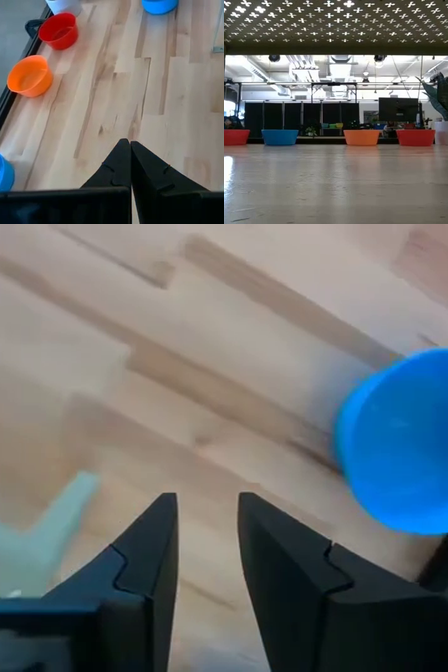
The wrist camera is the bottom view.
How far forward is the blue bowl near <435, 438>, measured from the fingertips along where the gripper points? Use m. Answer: 0.180 meters
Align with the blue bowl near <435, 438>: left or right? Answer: right
